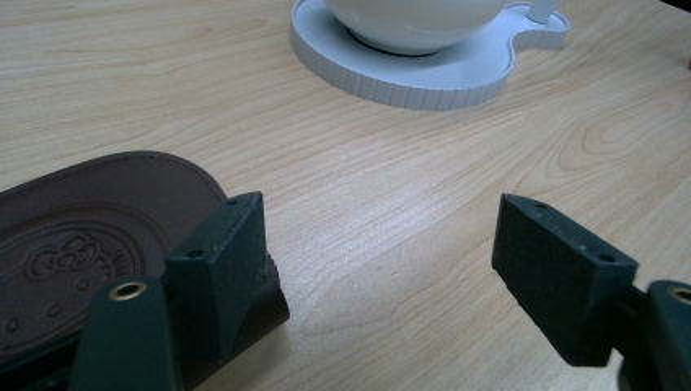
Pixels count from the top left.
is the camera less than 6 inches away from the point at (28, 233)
yep
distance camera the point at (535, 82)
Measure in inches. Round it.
about 11 inches
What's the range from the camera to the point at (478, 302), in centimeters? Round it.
about 14 centimeters
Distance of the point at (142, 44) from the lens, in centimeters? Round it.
about 23 centimeters
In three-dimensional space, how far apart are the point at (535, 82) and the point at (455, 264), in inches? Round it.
about 8 inches
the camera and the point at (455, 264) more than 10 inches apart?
nope
